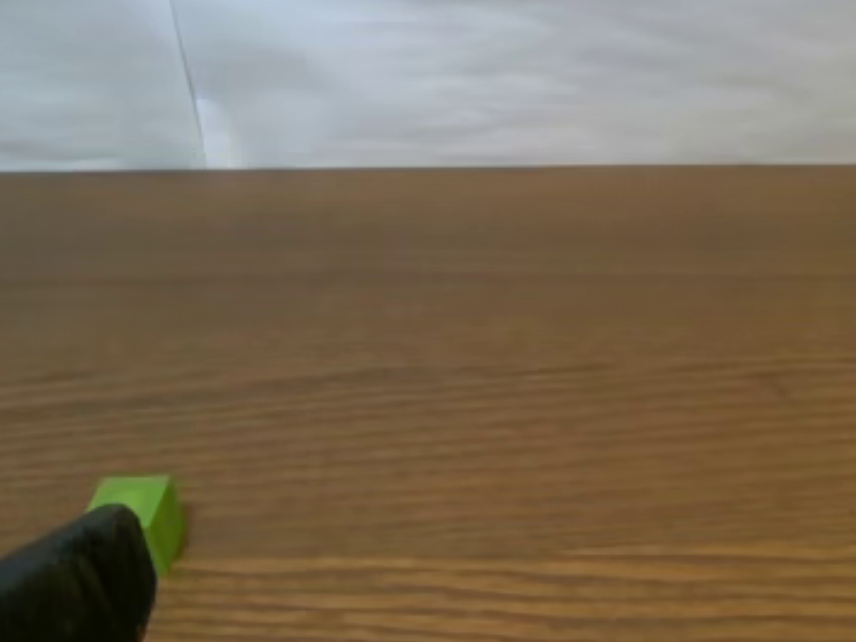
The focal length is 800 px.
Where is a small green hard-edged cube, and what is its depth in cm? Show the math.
Pixel: (158, 495)
Endpoints: (112, 477), (181, 542)
Apparent size = √((181 - 112)² + (542 - 477)²) = 95 px
Real size ≈ 3.7 cm
Depth = focal length · real size / apparent size = 800 · 3.7 / 95 = 31.2 cm
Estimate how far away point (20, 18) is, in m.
0.557
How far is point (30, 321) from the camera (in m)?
0.445
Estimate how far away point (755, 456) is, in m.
0.357
